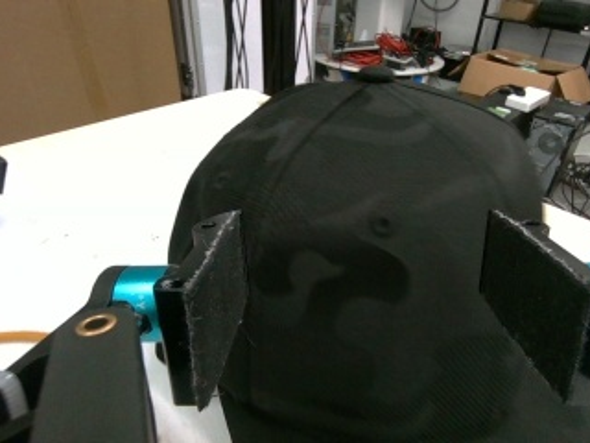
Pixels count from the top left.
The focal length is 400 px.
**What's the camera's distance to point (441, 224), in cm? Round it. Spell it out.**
Thirteen centimetres

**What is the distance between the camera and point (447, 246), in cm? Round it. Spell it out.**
Thirteen centimetres

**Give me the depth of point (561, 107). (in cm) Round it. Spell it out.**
One hundred forty-six centimetres

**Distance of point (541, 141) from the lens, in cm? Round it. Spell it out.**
One hundred thirty-nine centimetres

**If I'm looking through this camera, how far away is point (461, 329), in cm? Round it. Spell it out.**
Thirteen centimetres

